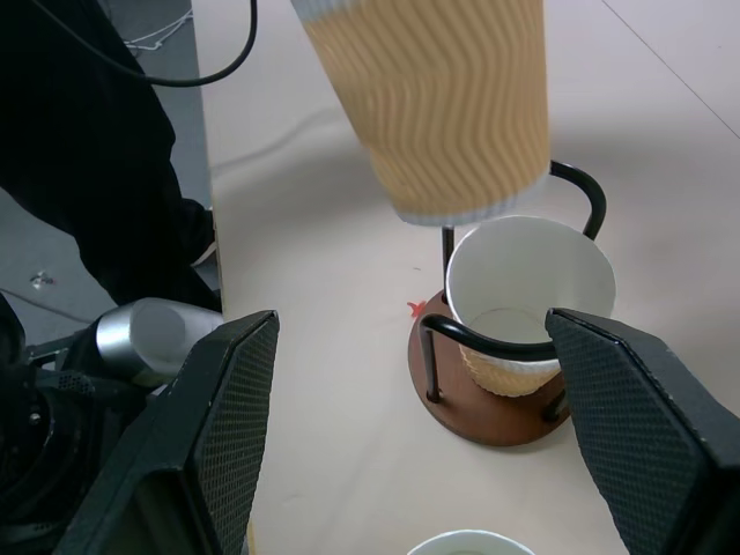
### Please estimate how far the spot at pixel x=471, y=341 lies from the spot at pixel x=500, y=533. (Unit: cm)
Approximately 14.0 centimetres

### Which sits further from the lens, the spot at pixel x=22, y=193 or the spot at pixel x=471, y=341?
The spot at pixel x=22, y=193

### If I'm looking through this camera, how far away is the spot at pixel x=263, y=189, in cm?
Approximately 37.8 centimetres

### What is the true 3D distance from the spot at pixel x=22, y=193 to the spot at pixel x=443, y=376, in cm?
Approximately 63.6 centimetres

### How far off is the spot at pixel x=500, y=533 from whoever took this picture, in cm?
Approximately 24.3 centimetres

### Of the two, the spot at pixel x=443, y=376 and the spot at pixel x=645, y=441, which one is farther back?
The spot at pixel x=443, y=376

